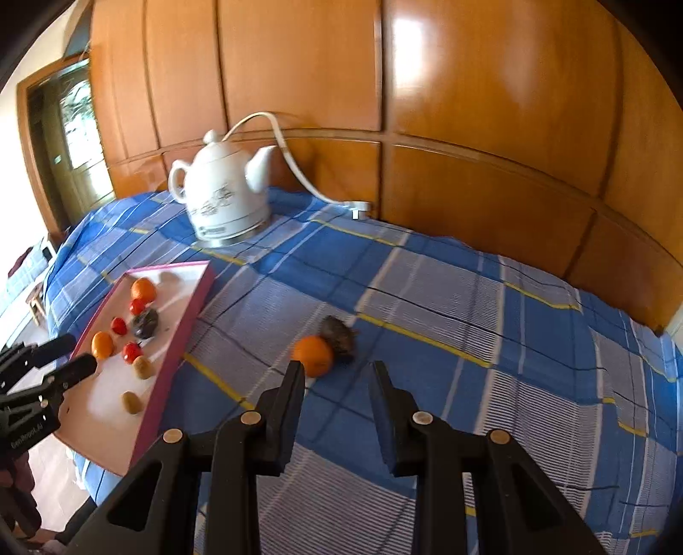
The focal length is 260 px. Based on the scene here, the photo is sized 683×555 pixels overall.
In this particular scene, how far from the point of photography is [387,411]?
83 mm

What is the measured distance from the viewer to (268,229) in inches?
17.72

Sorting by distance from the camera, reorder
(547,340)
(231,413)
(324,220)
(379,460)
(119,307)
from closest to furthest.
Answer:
(379,460)
(231,413)
(547,340)
(119,307)
(324,220)

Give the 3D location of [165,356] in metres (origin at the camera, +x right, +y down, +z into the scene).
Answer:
(-0.176, 0.061, 0.224)

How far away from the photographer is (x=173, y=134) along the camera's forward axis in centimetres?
56.7

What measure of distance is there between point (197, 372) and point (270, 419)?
0.207m

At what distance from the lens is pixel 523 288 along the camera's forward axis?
327mm

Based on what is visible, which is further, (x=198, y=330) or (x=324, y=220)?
(x=324, y=220)

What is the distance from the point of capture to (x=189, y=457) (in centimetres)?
6.0

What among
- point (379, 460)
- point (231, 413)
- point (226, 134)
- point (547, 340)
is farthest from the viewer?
point (226, 134)

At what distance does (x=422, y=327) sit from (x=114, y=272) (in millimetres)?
553

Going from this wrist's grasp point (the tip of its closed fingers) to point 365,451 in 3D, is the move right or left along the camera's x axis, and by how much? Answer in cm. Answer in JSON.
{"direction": "right", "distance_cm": 2.4}

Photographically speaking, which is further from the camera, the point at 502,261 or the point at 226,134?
the point at 226,134

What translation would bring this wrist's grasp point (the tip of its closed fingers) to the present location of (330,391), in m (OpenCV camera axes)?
(-0.007, 0.052, 0.108)

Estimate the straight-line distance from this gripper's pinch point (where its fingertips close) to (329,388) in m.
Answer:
0.122

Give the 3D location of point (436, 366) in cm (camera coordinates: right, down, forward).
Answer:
(10.4, 7.1, 25.1)

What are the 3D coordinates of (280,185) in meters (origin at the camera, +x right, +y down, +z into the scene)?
(-0.126, -0.253, 0.547)

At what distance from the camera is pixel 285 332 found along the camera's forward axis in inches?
11.29

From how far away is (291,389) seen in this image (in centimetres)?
9.4

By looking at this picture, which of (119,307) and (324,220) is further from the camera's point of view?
(324,220)

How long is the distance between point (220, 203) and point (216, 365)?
259 mm

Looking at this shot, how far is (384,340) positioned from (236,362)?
0.525ft

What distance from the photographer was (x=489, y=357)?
0.831 ft

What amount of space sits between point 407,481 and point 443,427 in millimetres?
150

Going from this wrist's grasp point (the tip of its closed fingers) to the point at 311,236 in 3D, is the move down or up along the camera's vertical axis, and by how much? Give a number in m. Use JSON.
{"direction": "up", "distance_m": 0.136}

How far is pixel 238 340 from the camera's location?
275 mm

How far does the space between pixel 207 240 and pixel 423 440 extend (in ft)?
1.504
